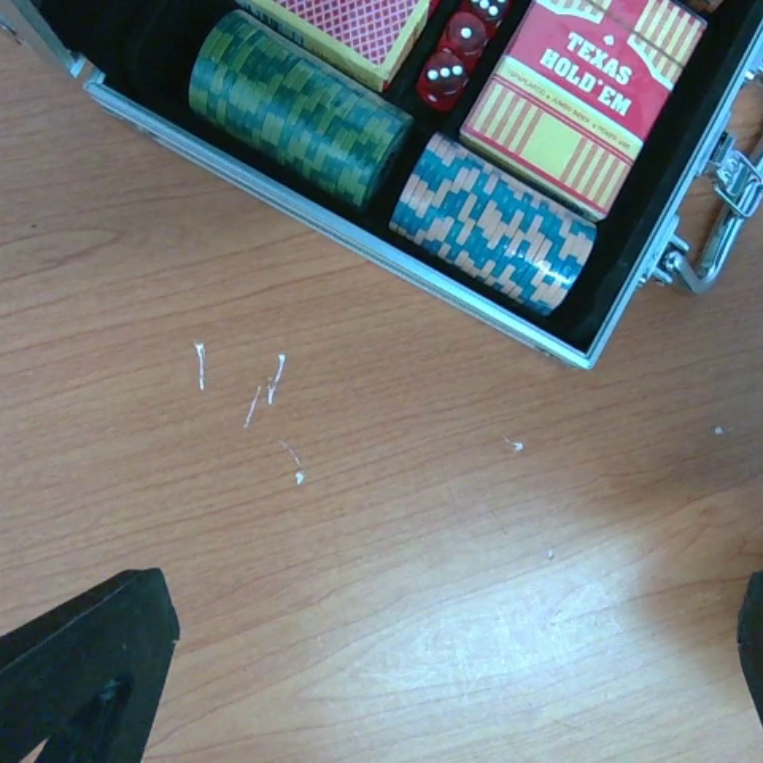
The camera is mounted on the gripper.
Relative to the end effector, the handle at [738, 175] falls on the right.
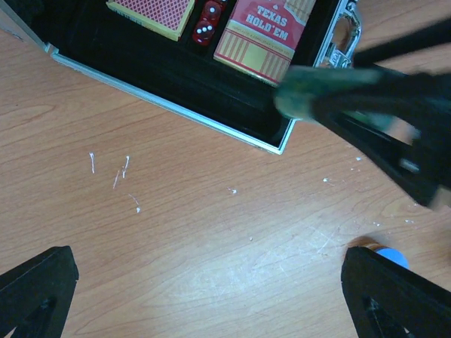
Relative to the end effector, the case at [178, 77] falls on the left.
